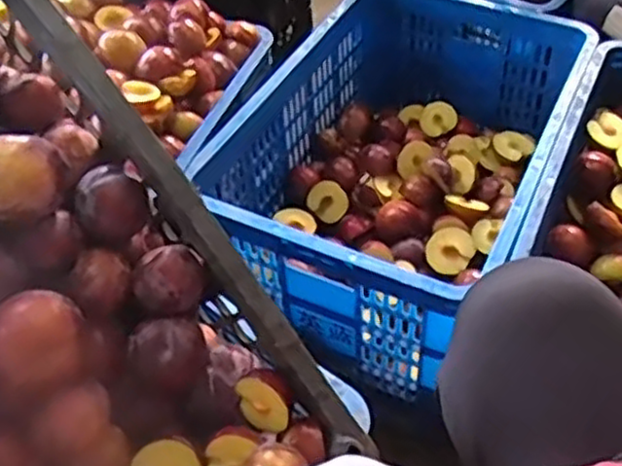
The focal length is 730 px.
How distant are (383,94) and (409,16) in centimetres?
16.7

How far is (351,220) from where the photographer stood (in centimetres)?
97.2

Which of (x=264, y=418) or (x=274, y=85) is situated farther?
(x=274, y=85)

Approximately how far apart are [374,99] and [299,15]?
31.7cm

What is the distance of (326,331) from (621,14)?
23.83 inches

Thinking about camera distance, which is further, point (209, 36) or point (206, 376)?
point (209, 36)

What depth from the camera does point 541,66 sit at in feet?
3.51

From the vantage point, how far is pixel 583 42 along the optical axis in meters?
0.99

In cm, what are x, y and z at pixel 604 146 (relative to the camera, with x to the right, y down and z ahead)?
(37.7, -11.2, 90.2)

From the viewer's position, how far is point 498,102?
1167 mm

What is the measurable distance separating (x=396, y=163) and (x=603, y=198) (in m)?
0.29

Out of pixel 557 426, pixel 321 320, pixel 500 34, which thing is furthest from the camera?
pixel 500 34

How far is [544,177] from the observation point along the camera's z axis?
80.3 cm

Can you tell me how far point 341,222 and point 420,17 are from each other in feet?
1.25

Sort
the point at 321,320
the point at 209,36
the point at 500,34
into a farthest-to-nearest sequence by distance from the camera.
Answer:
1. the point at 500,34
2. the point at 209,36
3. the point at 321,320

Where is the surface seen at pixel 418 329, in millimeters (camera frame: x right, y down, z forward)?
(115, 104, 774)

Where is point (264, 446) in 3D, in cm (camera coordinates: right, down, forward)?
(-3.2, 15.1, 52.2)

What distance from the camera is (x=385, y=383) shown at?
891mm

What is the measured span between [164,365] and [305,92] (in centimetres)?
54.6

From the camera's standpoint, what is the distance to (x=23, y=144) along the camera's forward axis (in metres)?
0.50

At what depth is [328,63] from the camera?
1.05 metres

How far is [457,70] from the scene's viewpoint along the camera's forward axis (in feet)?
3.82

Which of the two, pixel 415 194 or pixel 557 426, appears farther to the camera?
pixel 415 194
